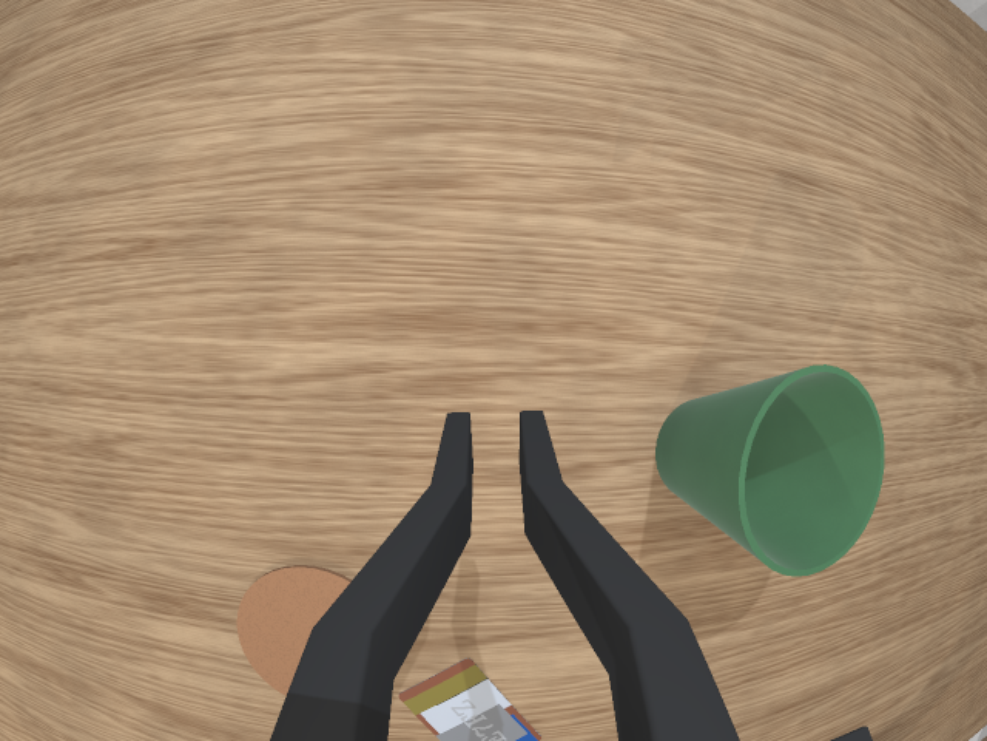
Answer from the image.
the cup at x=788, y=466 vertical displacement from TCP boresight, wrist camera	down by 73 mm
lateral correction for the card at x=466, y=707	left
the coaster at x=284, y=618 left-right relation to gripper	left
the spot at pixel x=369, y=281 distance from fingertips	153 mm
